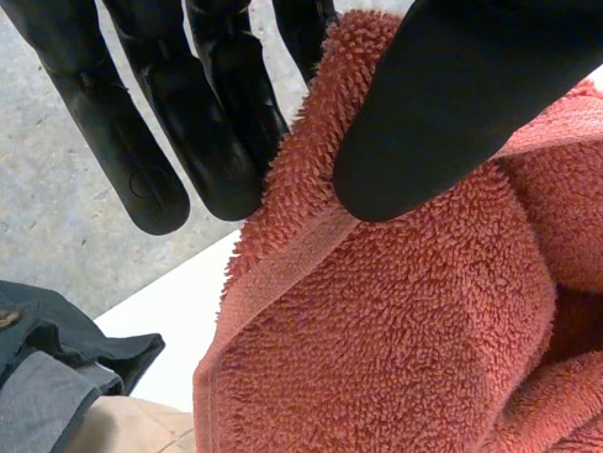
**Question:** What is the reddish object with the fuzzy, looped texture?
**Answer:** It is a terry cloth towel.

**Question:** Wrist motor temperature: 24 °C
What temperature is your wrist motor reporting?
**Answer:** My wrist motor is reporting 24 °C.

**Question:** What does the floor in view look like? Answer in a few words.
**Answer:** Grey, mottled, like concrete

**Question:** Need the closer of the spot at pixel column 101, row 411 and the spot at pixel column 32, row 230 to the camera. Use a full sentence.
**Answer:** Weighing the spot at pixel column 101, row 411 against the spot at pixel column 32, row 230 for camera distance, the nearer is the spot at pixel column 101, row 411.

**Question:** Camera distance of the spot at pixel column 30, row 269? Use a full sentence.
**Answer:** The camera sees the spot at pixel column 30, row 269 at a depth of 0.625 metres.

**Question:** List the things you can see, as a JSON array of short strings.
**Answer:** ["reddish terry towel", "black robotic fingers", "dark blue-grey fabric", "beige item", "white surface", "grey floor"]

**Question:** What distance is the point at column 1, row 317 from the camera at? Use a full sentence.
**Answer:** The depth at the point at column 1, row 317 is 0.267 metres.

